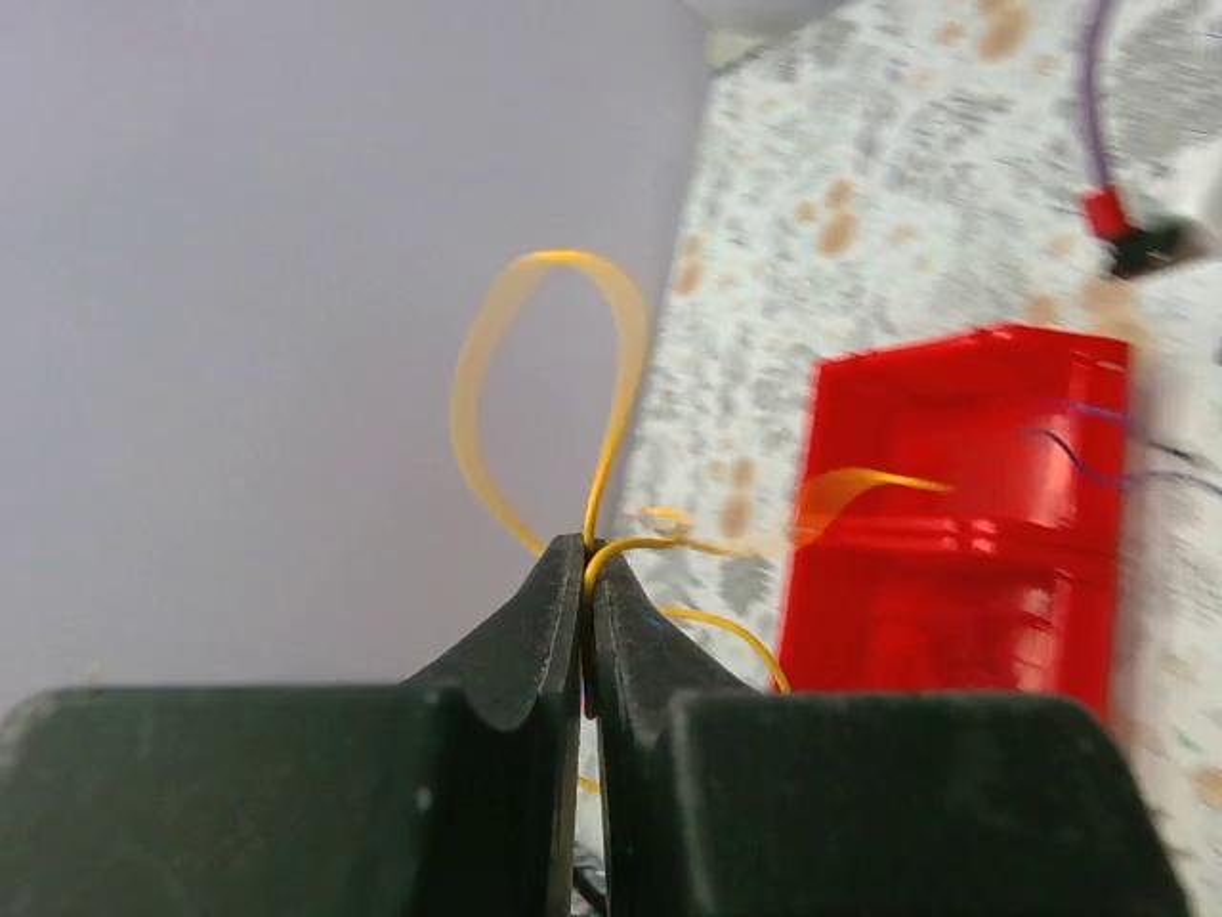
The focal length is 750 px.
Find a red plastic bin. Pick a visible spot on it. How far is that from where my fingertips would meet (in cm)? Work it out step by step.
Where the fingertips would meet: at (589, 556), depth ≈ 14.9 cm
Red plastic bin: at (978, 587), depth ≈ 46.9 cm
Forward = object depth - fingertip depth = 46.9 - 14.9 = 32.0 cm
Right of the fingertips ≈ 24.3 cm
Down from the fingertips ≈ 5.9 cm
Straight-line distance = √(forward² + right² + down²) = √(32.0² + 24.3² + 5.9²) = 40.6 cm
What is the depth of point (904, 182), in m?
0.601
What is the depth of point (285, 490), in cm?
63.5
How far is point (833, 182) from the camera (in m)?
0.669
